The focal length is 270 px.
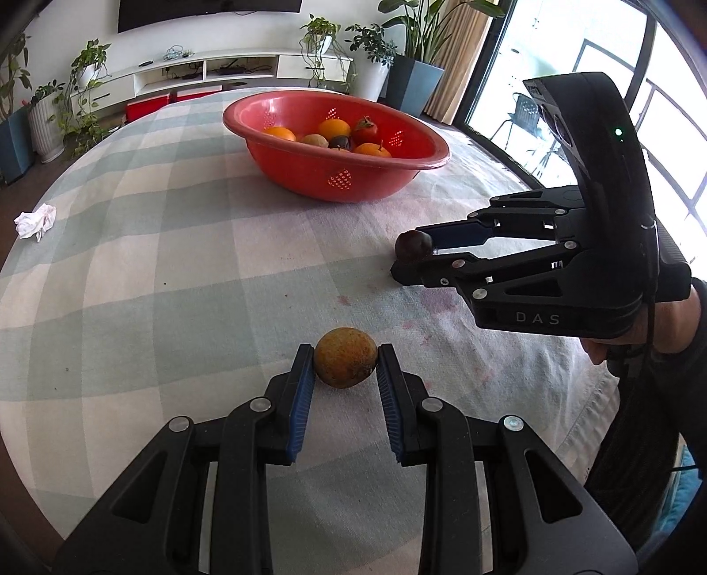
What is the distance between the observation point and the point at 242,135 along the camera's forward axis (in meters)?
0.147

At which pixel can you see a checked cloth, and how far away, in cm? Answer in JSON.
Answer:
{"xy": [155, 266], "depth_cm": 14.0}

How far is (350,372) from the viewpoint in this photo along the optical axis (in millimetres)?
107

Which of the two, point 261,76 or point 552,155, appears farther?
point 552,155

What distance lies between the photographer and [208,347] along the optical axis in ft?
0.399

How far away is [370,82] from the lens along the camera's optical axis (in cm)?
164.8

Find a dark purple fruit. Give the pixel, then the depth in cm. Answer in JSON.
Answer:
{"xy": [413, 246], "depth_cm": 17.4}

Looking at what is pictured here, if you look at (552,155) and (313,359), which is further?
(552,155)

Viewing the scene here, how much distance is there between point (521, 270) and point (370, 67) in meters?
2.142

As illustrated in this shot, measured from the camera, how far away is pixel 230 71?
1371mm

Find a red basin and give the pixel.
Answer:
(398, 175)

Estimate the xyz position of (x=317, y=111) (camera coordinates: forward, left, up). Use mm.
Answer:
(264, 31, 194)

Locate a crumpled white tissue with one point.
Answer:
(36, 220)

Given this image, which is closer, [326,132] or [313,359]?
[313,359]

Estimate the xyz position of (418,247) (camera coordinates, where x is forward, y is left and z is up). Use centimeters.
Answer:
(17.4, -4.9, 2.3)

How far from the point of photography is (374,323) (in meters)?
0.153

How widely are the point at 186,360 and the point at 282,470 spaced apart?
0.069 metres

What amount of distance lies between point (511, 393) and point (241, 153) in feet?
1.008

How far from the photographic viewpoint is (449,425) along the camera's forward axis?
0.067 metres

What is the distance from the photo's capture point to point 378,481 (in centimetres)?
9.9

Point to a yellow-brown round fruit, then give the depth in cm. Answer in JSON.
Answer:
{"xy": [345, 364], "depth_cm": 10.6}

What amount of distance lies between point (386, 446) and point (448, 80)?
9.099 feet
